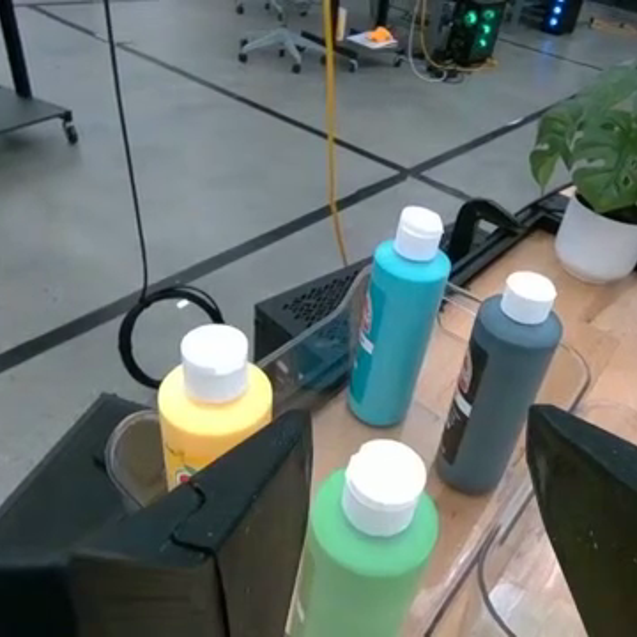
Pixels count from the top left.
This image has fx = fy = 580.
**Question:** If the camera were pointing due north, would the yellow bottle @ <213, 395> be west or east of the white cap @ <386, 475>?
**Answer:** west

**Question:** Suppose the green bottle @ <376, 522> and the yellow bottle @ <213, 395> swapped spots. In the image, which side of the green bottle @ <376, 522> would the yellow bottle @ <213, 395> then be on: right or left?
**Answer:** right

**Question:** If you read the image row by row starting at the top edge, which of the yellow bottle @ <213, 395> or the green bottle @ <376, 522> comes up first?
**Answer:** the yellow bottle

**Question:** Treated as a south-up map, would the green bottle @ <376, 522> lie to the north of the yellow bottle @ <213, 395>?
**Answer:** yes

